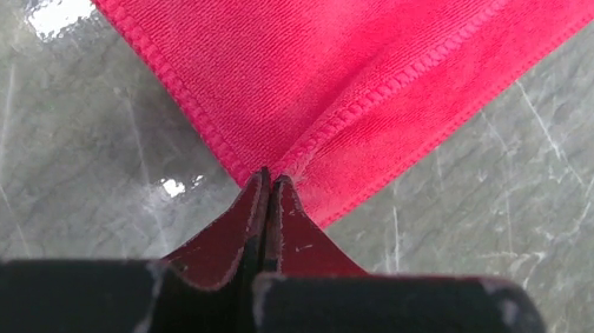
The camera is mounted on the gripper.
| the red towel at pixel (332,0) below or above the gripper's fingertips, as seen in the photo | above |
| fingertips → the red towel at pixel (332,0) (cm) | 7.6 |
